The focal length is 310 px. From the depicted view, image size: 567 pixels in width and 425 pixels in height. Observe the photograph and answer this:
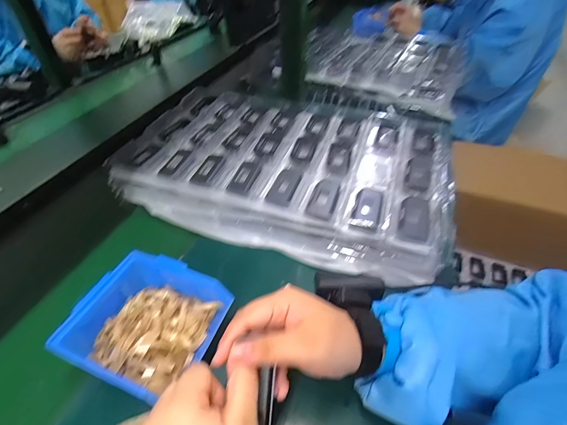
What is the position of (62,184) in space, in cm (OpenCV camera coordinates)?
(-48.3, -6.1, 68.7)

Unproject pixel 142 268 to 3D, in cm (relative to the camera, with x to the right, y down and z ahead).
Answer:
(-16.5, 6.6, 36.8)

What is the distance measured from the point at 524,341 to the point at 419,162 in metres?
0.287

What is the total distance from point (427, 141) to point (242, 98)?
1.256ft

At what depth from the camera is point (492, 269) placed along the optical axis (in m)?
0.883

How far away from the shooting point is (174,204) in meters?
0.475

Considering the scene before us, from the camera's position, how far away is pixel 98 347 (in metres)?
0.333

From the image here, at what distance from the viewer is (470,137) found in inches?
39.62

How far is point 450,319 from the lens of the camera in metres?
0.298

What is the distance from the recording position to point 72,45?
3.233ft

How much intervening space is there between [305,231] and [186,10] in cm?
137.6

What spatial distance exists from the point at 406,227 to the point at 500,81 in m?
0.753

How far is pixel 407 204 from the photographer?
417 mm

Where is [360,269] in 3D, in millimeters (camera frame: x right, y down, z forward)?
(101, 75, 412)

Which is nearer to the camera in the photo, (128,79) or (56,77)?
(56,77)

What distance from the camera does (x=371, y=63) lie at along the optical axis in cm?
80.7

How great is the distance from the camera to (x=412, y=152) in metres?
0.512

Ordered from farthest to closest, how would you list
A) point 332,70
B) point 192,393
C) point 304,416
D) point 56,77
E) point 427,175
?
point 56,77, point 332,70, point 427,175, point 304,416, point 192,393

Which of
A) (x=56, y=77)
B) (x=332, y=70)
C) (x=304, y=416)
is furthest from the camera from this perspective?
(x=56, y=77)

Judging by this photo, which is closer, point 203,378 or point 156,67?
point 203,378

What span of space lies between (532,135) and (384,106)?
0.942m

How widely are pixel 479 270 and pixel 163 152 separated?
0.873 meters
